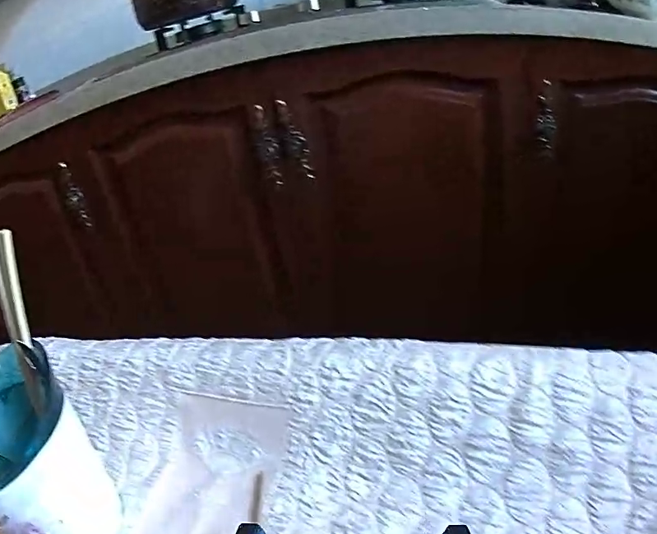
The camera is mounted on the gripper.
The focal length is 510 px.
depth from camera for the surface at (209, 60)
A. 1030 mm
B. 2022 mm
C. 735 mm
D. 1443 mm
C.
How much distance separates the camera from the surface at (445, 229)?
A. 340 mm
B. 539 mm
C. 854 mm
C.
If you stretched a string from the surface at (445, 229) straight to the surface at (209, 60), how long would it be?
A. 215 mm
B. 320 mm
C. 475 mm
C.
